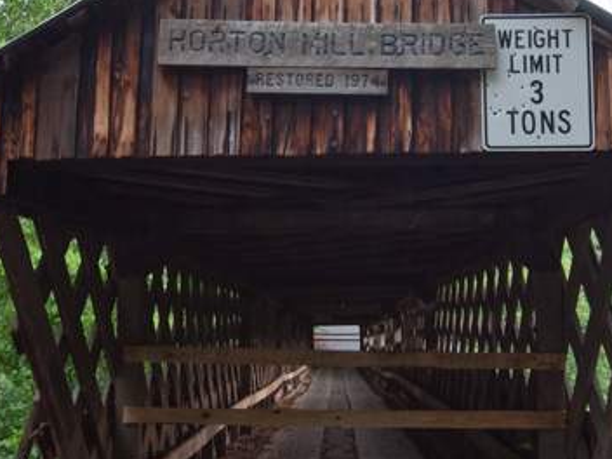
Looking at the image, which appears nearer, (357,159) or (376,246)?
(357,159)

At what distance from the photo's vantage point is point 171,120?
416cm

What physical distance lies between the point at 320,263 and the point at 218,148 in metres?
6.48

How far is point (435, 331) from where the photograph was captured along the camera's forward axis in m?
12.8

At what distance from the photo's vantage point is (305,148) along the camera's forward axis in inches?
162

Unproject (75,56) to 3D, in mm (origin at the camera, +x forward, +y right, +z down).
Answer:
(4266, -1142, -866)

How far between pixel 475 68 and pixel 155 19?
1.63 meters

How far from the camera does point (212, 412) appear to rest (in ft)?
18.9

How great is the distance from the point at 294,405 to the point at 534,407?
13605mm

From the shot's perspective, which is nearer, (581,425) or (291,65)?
(291,65)

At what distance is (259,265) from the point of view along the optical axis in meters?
10.7

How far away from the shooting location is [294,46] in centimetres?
417

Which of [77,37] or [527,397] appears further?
[527,397]

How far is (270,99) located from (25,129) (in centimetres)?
120

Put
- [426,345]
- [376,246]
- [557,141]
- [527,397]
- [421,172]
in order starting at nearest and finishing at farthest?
[557,141], [421,172], [527,397], [376,246], [426,345]

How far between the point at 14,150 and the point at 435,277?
26.1ft

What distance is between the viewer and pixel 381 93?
411 centimetres

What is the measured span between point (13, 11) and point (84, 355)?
13030 mm

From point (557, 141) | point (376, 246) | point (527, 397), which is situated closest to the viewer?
point (557, 141)

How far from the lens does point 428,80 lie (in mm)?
4172

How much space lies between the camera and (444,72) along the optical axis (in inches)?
164

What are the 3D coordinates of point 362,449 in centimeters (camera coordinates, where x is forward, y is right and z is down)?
(1230, 84, 319)

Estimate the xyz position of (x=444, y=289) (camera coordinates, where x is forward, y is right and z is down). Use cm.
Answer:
(1236, 205, 88)
